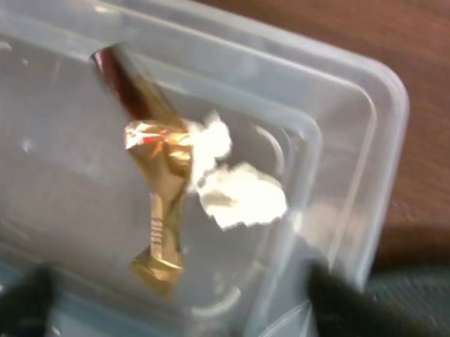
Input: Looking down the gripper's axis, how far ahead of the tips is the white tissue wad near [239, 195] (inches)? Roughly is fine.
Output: 5 in forward.
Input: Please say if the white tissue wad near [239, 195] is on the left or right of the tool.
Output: Right!
